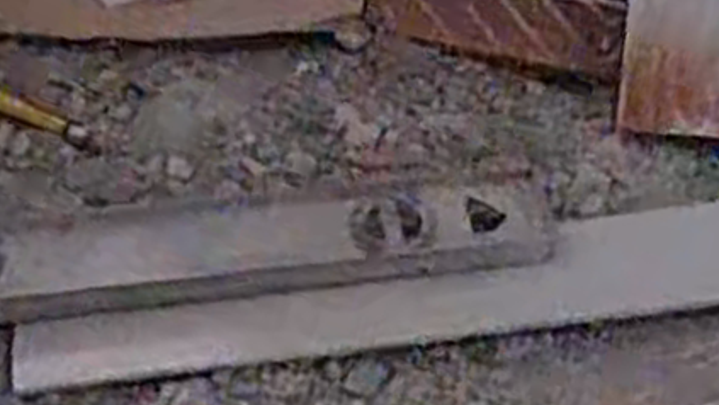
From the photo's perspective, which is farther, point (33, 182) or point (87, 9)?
point (87, 9)

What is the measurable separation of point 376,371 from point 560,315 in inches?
4.06

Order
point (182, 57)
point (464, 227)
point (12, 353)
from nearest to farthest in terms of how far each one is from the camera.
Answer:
point (12, 353) → point (464, 227) → point (182, 57)

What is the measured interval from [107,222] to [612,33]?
0.339 metres

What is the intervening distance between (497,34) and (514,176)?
0.114 metres

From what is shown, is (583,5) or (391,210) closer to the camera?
(391,210)

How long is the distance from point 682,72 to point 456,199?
0.180 m

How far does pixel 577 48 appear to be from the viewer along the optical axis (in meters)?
0.786

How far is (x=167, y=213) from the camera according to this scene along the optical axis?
26.26 inches

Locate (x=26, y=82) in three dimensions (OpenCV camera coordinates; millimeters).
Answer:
(-198, -71, 749)

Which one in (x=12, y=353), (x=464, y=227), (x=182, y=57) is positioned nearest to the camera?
(x=12, y=353)

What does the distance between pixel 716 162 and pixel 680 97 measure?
4.7 cm

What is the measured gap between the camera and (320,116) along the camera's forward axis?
2.461 feet

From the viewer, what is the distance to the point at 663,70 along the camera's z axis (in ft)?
2.537

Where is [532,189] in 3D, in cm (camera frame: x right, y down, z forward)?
(9.9, -0.7, 71.5)

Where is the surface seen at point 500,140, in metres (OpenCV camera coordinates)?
(0.084, -0.037, 0.749)

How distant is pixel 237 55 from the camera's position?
0.773 m

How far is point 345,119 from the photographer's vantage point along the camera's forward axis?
74.7 centimetres

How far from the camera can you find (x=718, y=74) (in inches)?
30.17

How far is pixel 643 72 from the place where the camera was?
2.543 feet

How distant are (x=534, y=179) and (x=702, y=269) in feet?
0.356

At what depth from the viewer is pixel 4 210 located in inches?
26.32
